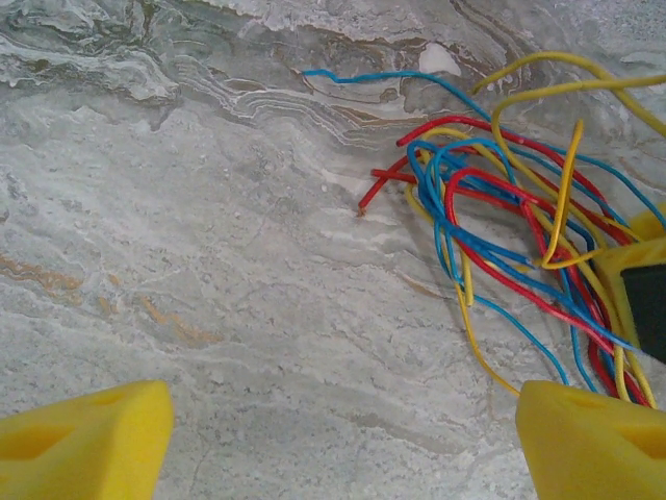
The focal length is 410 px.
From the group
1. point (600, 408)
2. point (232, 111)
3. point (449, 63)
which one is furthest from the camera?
point (449, 63)

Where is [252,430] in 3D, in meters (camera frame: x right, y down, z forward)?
(-0.031, 0.065, 0.148)

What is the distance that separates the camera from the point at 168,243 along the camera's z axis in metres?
0.156

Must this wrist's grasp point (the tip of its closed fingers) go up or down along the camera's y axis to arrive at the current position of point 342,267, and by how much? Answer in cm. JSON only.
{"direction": "up", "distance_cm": 2.8}

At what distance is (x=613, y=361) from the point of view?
0.562 feet

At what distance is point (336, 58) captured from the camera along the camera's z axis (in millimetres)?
188

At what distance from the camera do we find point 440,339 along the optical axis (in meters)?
0.168

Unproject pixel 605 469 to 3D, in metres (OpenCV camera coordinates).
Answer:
(0.043, 0.035, 0.064)

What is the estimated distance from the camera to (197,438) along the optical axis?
0.472 ft

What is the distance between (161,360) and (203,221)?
0.178 ft

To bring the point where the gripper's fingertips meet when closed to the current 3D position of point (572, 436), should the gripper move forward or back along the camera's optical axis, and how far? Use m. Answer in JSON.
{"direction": "back", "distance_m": 0.020}

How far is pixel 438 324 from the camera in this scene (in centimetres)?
16.9

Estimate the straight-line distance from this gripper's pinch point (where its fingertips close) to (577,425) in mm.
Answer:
46

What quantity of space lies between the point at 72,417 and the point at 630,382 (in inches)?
7.85

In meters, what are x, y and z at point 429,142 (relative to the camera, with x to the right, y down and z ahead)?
(0.040, -0.048, 0.179)

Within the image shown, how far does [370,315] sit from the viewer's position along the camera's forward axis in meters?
0.165

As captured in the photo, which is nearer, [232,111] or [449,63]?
[232,111]

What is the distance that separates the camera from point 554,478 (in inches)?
3.12

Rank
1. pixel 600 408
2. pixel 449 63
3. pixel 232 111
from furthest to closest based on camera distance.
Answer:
pixel 449 63 > pixel 232 111 > pixel 600 408

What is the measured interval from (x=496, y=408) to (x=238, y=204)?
0.134 metres

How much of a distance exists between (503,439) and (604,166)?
0.141 metres

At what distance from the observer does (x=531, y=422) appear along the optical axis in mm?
88

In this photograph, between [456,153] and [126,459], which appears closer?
[126,459]

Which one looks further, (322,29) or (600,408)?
(322,29)

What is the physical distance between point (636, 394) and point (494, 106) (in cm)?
14.3

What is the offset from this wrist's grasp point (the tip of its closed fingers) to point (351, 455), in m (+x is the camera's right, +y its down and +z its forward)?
(0.004, 0.042, 0.059)

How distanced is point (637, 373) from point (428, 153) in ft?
0.424
